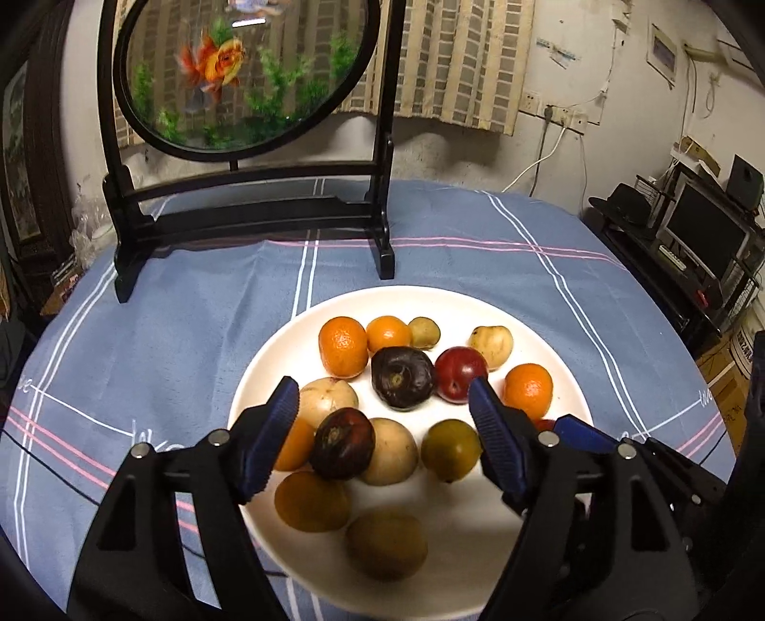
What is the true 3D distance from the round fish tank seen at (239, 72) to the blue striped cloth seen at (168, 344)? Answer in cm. approx. 27.8 cm
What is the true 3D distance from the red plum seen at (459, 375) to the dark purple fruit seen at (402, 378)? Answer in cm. approx. 3.9 cm
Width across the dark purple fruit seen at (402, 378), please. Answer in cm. approx. 4.3 cm
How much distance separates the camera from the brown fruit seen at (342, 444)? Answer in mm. approx. 136 mm
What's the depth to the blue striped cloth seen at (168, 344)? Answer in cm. approx. 21.7 cm
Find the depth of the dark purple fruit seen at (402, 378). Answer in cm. approx. 19.1 cm
